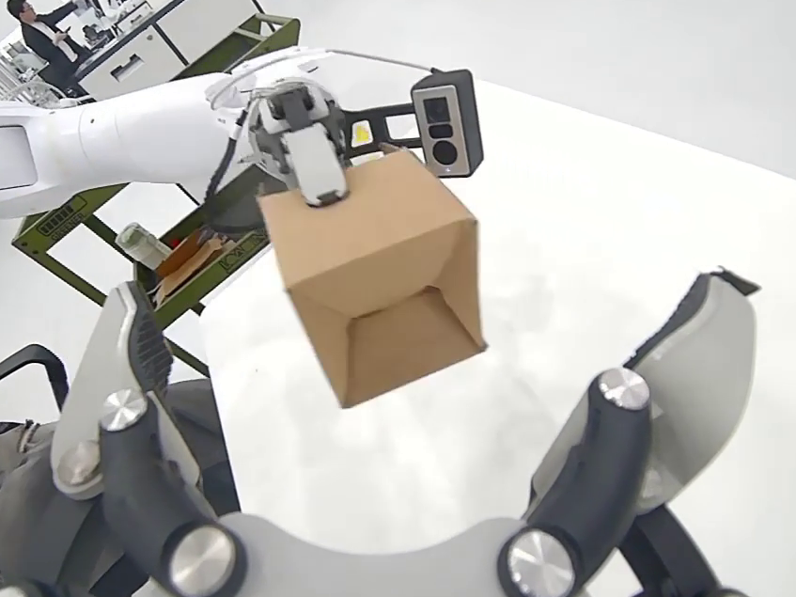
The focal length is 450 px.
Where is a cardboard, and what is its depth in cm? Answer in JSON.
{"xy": [379, 271], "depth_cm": 18.5}
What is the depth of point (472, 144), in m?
0.304
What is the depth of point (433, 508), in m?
0.370
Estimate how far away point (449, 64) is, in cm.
225.9
